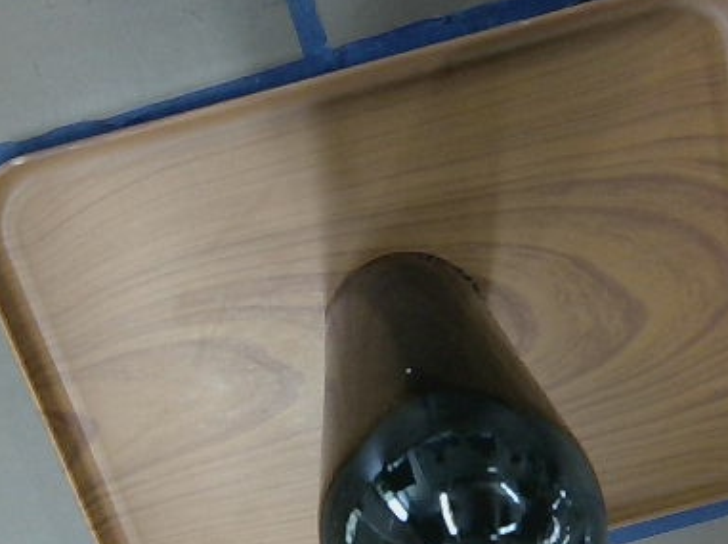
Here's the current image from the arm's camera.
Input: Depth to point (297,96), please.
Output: 33.7 cm
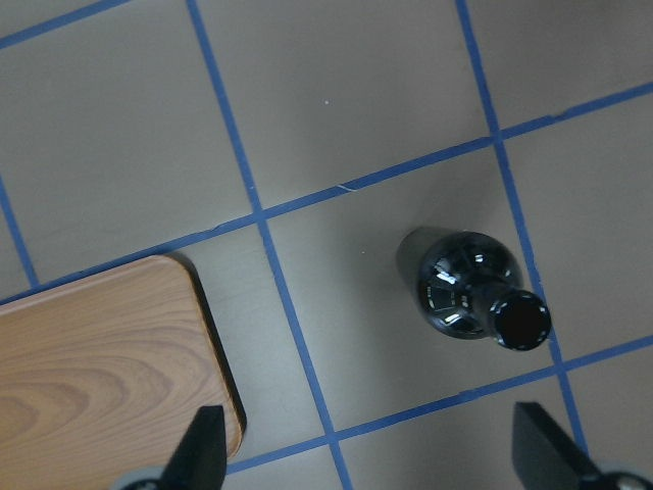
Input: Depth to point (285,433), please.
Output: 49.1 cm
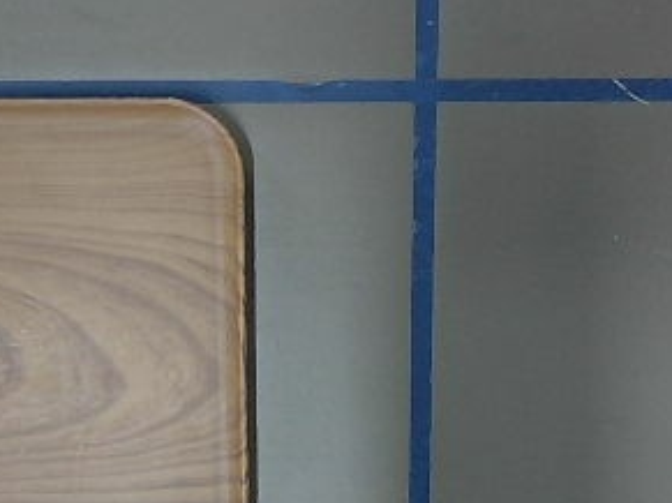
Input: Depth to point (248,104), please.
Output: 48.2 cm
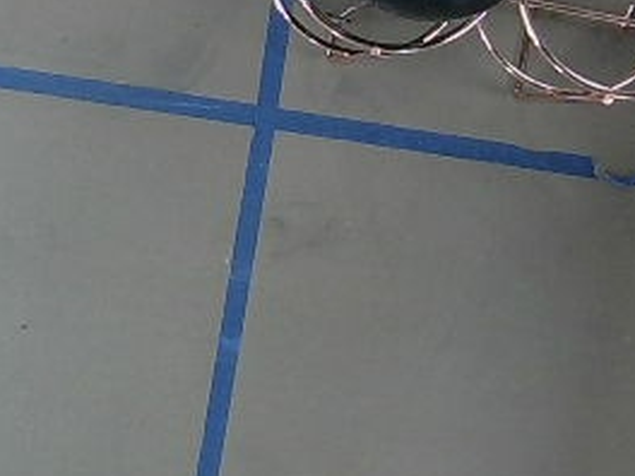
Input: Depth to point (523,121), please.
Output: 51.9 cm
